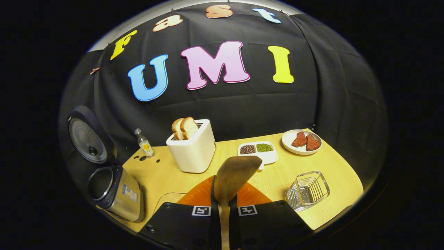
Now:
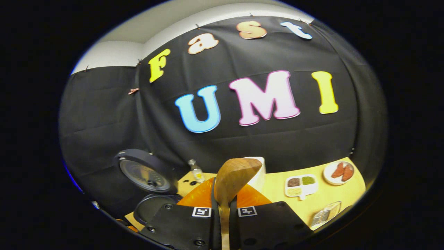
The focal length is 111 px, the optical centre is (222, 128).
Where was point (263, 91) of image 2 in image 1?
[213, 57]
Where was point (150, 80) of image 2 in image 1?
[111, 58]
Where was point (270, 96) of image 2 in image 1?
[220, 61]
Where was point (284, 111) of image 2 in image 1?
[234, 75]
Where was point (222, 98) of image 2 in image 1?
[172, 66]
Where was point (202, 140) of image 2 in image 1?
[149, 109]
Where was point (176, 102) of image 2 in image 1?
[128, 74]
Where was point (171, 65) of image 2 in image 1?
[133, 42]
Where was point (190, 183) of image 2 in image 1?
[140, 159]
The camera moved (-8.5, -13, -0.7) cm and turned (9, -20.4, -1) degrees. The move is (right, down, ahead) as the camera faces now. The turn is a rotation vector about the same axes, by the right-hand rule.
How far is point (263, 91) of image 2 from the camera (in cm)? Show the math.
Match in image 1: (213, 57)
Lens distortion: too large to triangulate
Estimated depth ≈ 55.1 cm
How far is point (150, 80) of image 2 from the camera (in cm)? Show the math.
Match in image 1: (111, 58)
Lens distortion: too large to triangulate
Estimated depth ≈ 68.6 cm
